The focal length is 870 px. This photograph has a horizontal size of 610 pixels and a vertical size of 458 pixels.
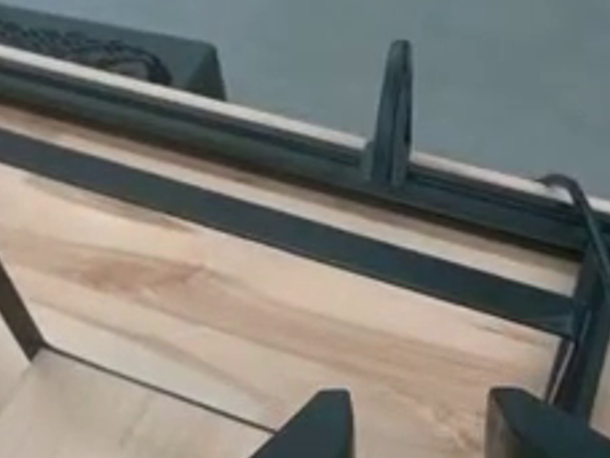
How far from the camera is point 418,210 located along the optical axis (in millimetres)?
448

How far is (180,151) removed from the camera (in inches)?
19.33

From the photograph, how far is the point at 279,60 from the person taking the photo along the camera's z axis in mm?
1824

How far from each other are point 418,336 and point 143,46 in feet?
2.196

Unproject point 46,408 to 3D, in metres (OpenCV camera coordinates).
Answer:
(-0.103, 0.072, 0.347)

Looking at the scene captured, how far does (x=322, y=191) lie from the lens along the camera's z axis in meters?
0.464

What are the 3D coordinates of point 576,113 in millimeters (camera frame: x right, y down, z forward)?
(524, -220, 1662)

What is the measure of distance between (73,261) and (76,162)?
21.7 cm

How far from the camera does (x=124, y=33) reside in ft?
3.281

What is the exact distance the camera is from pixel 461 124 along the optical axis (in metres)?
1.666

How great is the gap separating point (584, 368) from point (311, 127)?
197mm

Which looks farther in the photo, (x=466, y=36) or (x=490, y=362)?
(x=466, y=36)

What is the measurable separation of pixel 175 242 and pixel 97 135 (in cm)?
9.4

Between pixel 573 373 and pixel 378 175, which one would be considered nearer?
pixel 573 373

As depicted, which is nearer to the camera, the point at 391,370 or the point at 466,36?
the point at 391,370

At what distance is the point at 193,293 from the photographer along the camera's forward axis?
1.418 feet

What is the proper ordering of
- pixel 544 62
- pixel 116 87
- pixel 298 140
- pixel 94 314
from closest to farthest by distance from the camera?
pixel 94 314
pixel 298 140
pixel 116 87
pixel 544 62

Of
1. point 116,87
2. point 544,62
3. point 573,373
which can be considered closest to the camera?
point 573,373

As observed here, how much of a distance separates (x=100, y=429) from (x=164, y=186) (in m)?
0.146

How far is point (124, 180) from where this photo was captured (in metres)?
0.236

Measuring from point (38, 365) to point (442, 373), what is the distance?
177 mm

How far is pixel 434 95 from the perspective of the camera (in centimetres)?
172.4

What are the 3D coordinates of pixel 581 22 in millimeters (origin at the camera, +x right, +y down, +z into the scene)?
(586, -433, 1827)
